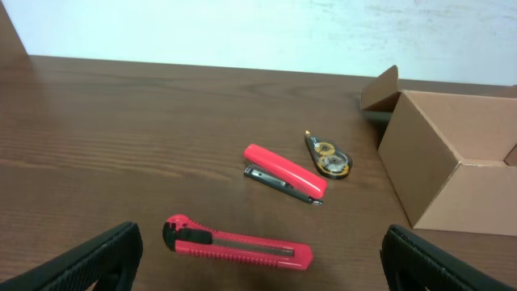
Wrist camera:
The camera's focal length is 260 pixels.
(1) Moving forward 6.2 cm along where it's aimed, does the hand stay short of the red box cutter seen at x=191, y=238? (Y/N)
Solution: Y
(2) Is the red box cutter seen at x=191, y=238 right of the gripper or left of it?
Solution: Left
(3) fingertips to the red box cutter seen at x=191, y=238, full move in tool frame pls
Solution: Left 6.5 cm, down 11.5 cm, forward 11.2 cm
